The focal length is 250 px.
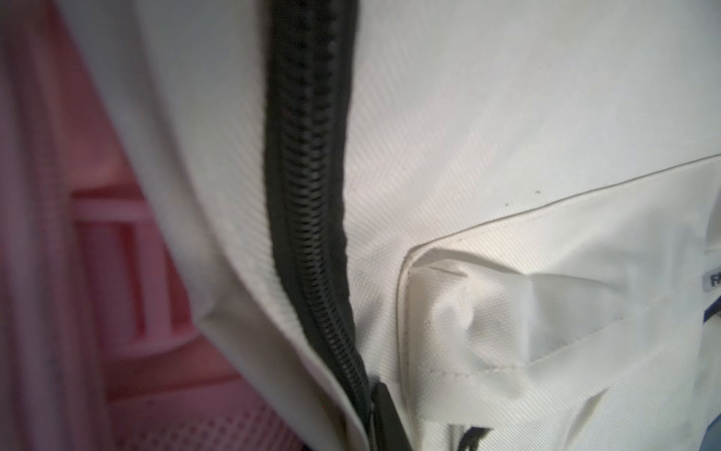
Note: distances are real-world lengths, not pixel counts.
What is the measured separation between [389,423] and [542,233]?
0.096m

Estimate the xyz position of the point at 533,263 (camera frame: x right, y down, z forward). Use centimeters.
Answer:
(7.9, 1.2, 11.2)

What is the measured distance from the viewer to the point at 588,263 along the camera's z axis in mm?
125

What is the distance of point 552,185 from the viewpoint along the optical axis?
10.7 centimetres

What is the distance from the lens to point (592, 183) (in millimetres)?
116

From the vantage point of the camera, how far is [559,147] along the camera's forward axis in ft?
0.338

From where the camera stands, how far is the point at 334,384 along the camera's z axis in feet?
0.294

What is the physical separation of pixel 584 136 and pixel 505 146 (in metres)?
0.047

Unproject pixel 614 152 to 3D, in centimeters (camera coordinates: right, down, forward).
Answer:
(11.8, -3.5, 11.6)

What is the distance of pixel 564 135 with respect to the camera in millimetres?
102

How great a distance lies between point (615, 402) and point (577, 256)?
0.352 feet

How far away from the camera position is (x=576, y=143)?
106mm

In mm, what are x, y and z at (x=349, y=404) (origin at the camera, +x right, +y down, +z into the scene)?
(-3, 56, 89)

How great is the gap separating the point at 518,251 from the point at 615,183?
65 mm

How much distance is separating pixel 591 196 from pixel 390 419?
0.126 m

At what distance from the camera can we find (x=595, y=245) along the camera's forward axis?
0.410ft

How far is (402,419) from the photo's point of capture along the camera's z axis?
12.7cm
